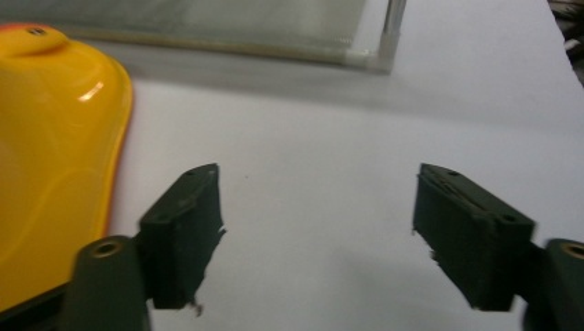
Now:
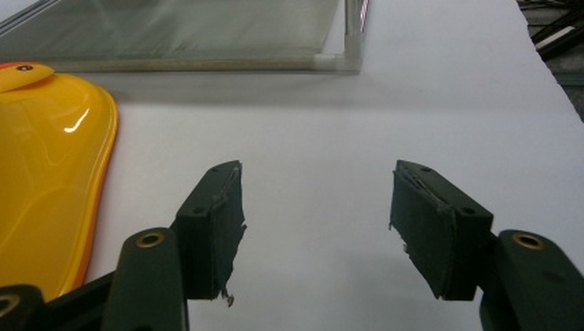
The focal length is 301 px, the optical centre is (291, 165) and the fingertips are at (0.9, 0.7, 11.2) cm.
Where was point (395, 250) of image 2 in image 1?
[417, 256]
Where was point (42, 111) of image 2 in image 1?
[55, 81]
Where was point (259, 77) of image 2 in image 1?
[285, 67]
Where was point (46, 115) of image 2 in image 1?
[60, 86]
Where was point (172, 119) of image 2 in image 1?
[191, 102]
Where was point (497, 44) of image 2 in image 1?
[533, 58]
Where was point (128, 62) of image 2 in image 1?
[143, 35]
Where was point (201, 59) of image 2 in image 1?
[223, 40]
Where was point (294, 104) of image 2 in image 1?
[321, 99]
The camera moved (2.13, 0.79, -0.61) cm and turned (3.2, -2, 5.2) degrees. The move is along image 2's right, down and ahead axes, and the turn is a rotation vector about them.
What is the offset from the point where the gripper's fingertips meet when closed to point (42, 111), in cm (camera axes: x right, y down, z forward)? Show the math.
In image 1: (55, 81)
Lens distortion: small
With the camera's turn undone = (55, 81) rotated by (-3.2, 2, -5.2) degrees = (69, 121)
Parallax in x = 69 − 42 = 27 px
Pixels from centre = 69 − 291 = -222 px
Depth = (focal length × move right − pixels from centre × move ahead) ÷ parallax = (301 × 2.13 − (-222) × (-0.61)) ÷ 27 = (641.13 − 135.42) ÷ 27 = 505.71 ÷ 27 = 18.7 cm
Right of the camera ≈ -15.7 cm
Down from the camera ≈ -3.4 cm
From the fingertips = (right, down, depth) − fingertips = (-15.7, -3.4, 18.7) − (0.9, 0.7, 11.2) = (-16.6, -4.1, 7.5) cm
Is that point where the fingertips would close? no
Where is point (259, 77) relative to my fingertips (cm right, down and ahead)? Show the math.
In image 1: (285, 67)
Lens distortion: small
With the camera's turn undone = (285, 67) rotated by (-3.2, 2, -5.2) degrees = (288, 86)
Parallax in x = 288 − 259 = 29 px
Pixels from centre = 288 − 291 = -3 px
Depth = (focal length × move right − pixels from centre × move ahead) ÷ parallax = (301 × 2.13 − (-3) × (-0.61)) ÷ 29 = (641.13 − 1.83) ÷ 29 = 639.3 ÷ 29 = 22.0 cm
Right of the camera = (x − centre x) × depth ÷ focal length = (259 − 291) × 22.0 ÷ 301 = -2.3 cm
Down from the camera = (y − centre y) × depth ÷ focal length = (77 − 165) × 22.0 ÷ 301 = -6.4 cm
From the fingertips = (right, down, depth) − fingertips = (-2.3, -6.4, 22.0) − (0.9, 0.7, 11.2) = (-3.2, -7.1, 10.8) cm
Is that point where the fingertips would close? no
